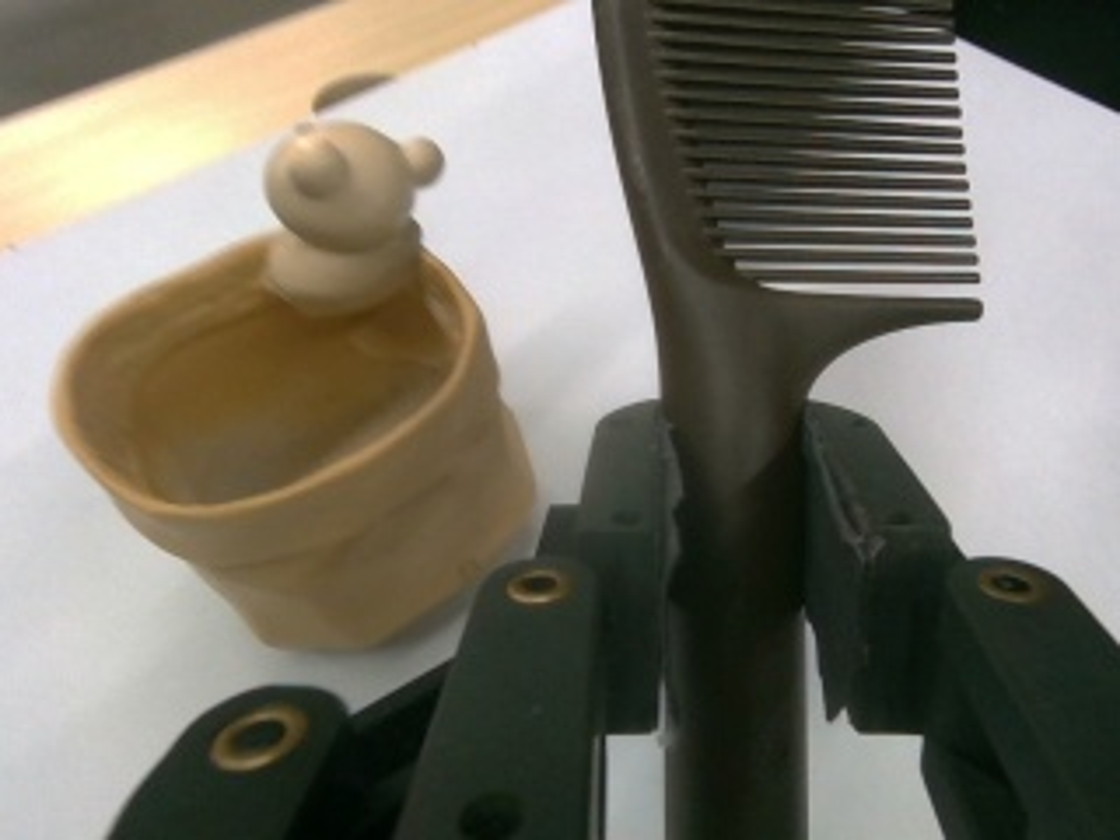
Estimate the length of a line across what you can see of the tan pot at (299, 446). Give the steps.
Physical size ≈ 9.0 cm
Opposite edges: (193, 270), (441, 600)
Size in pixels = √((441 − 193)² + (600 − 270)²) = 413 px
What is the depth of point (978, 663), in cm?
6.2
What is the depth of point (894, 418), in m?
0.251
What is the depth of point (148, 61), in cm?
135.4
